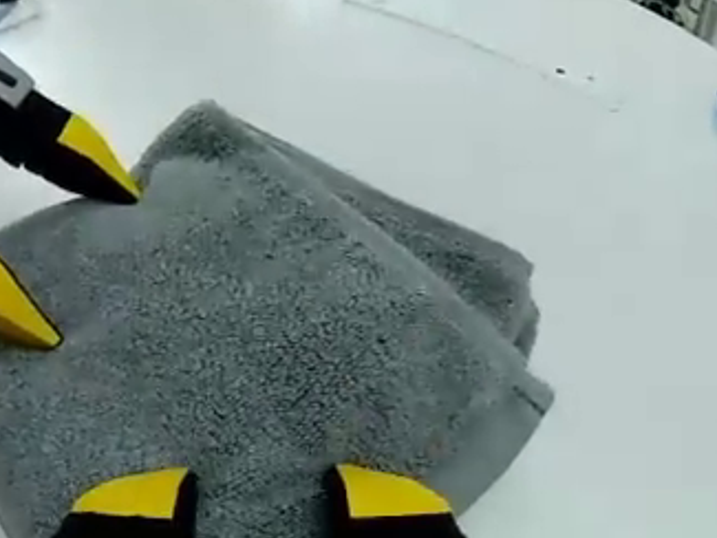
camera-to-point at (x=237, y=314) distance: 14cm.
camera-to-point at (x=71, y=378) distance: 12cm.
camera-to-point at (x=226, y=532) distance: 10cm.
camera-to-point at (x=490, y=115) distance: 29cm.
camera-to-point at (x=58, y=490) distance: 10cm.
camera-to-point at (x=60, y=148) distance: 16cm.
